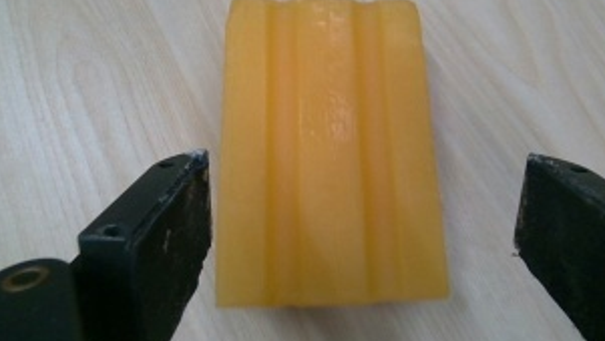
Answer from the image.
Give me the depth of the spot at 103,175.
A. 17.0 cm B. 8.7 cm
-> A. 17.0 cm
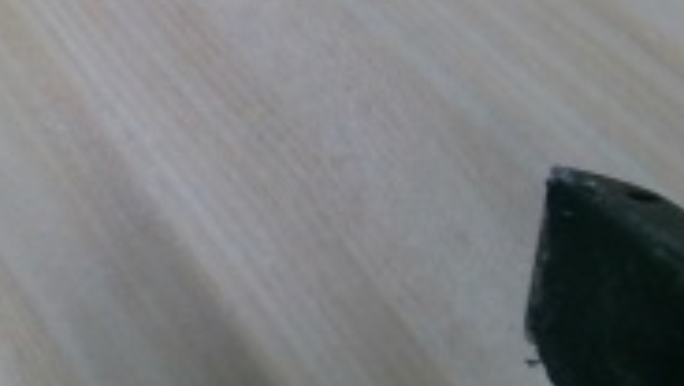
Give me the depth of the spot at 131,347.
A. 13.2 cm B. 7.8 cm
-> A. 13.2 cm
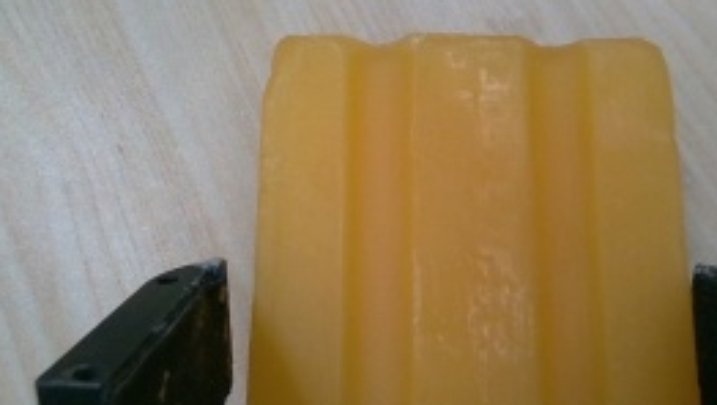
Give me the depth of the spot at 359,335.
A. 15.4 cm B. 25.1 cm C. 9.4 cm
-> C. 9.4 cm
